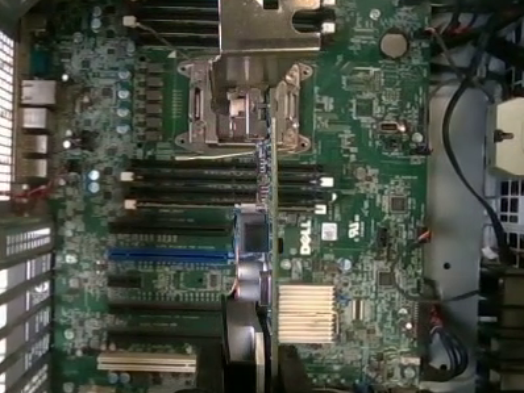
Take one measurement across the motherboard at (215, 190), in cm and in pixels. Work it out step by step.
Physical span ≈ 28.8 cm
Edge pixels: (50, 197), (425, 182)
Apparent span = √((425 - 50)² + (197 - 182)²) = 375 px
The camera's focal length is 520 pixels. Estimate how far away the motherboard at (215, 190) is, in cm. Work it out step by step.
Depth = focal length · physical span / apparent span = 520 · 28.8 / 375 = 39.9 cm
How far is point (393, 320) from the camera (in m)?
0.402
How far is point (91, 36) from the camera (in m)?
0.396
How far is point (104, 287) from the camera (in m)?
0.398
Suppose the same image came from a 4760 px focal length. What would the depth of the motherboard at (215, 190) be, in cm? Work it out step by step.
Depth = focal length · physical span / apparent span = 4760 · 28.8 / 375 = 365.6 cm
